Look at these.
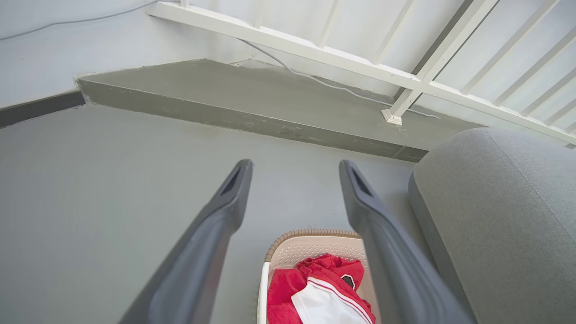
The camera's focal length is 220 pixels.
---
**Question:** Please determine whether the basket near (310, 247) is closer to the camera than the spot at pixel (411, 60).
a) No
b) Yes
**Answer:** b) Yes

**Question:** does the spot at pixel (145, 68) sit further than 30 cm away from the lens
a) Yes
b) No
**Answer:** a) Yes

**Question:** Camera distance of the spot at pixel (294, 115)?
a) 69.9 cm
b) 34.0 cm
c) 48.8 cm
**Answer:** a) 69.9 cm

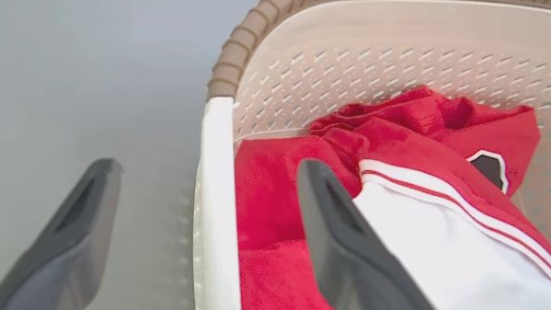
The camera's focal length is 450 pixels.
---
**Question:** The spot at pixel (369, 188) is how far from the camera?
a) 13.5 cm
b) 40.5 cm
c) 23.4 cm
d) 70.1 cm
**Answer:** c) 23.4 cm

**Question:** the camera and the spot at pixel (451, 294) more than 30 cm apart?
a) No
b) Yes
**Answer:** a) No

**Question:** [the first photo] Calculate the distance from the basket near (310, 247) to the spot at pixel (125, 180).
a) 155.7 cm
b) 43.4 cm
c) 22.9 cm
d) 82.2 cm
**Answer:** b) 43.4 cm

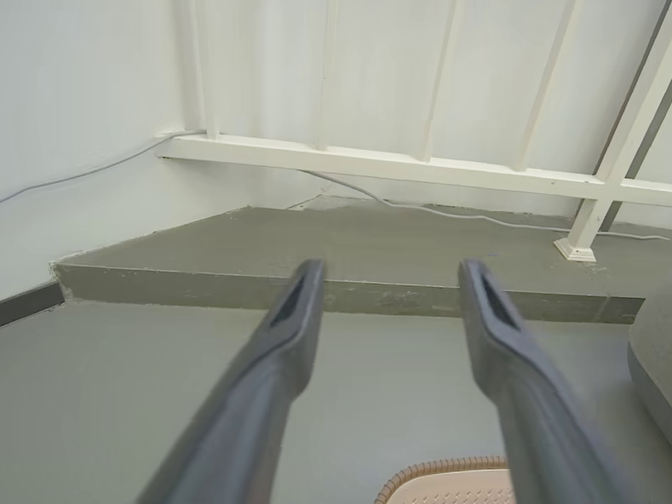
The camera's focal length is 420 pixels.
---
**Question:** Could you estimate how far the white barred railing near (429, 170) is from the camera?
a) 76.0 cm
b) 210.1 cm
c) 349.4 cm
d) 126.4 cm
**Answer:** a) 76.0 cm

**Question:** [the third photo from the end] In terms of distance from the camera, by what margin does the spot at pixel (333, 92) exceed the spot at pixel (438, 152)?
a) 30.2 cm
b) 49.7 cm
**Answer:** a) 30.2 cm

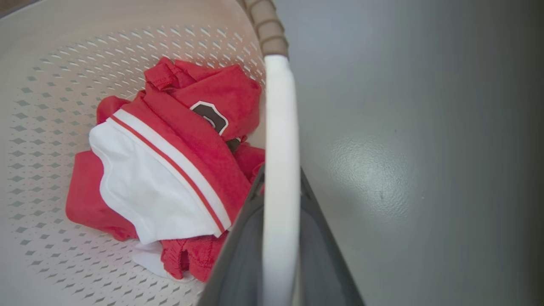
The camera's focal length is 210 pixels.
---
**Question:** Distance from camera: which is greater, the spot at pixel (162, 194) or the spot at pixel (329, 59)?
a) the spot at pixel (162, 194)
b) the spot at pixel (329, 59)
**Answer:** b) the spot at pixel (329, 59)

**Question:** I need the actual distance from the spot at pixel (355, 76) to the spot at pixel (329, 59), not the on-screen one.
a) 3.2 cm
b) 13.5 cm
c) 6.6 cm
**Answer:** a) 3.2 cm

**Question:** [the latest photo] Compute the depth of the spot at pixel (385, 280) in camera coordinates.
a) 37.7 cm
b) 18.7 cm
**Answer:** b) 18.7 cm

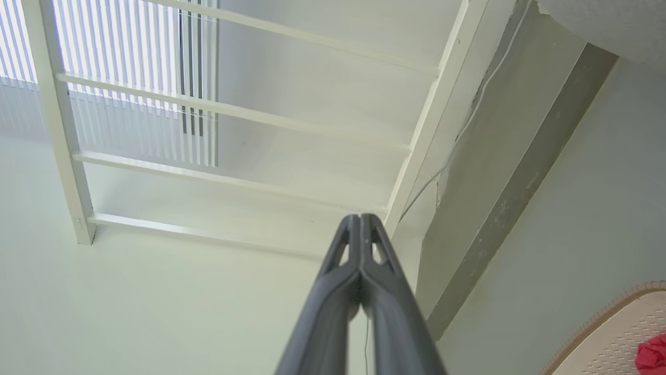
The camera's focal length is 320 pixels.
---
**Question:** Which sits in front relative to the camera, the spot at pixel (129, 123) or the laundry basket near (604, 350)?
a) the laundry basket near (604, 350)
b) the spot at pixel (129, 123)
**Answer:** a) the laundry basket near (604, 350)

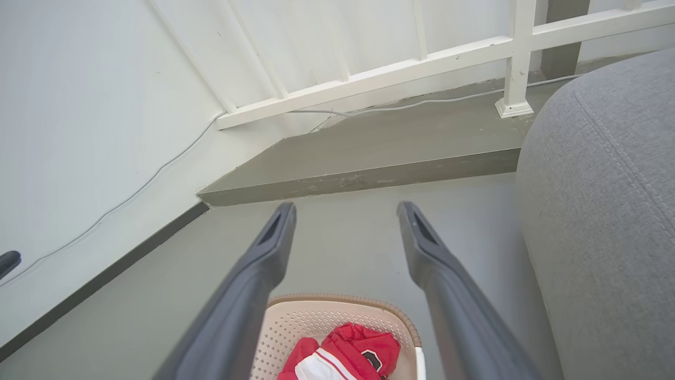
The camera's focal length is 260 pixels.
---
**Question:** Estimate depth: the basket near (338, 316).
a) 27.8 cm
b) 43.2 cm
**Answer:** b) 43.2 cm

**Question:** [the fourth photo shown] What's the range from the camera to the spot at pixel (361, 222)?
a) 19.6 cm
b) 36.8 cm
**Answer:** a) 19.6 cm

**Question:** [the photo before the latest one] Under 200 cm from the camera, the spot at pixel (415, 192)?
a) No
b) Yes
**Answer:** b) Yes

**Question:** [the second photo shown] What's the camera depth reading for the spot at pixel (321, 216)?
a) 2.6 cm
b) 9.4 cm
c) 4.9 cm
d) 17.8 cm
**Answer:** b) 9.4 cm

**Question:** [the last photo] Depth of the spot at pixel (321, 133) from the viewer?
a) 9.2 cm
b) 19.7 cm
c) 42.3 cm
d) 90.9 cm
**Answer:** d) 90.9 cm

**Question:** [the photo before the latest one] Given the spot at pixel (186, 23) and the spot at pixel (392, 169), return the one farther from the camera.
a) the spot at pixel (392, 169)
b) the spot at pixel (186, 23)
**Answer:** a) the spot at pixel (392, 169)

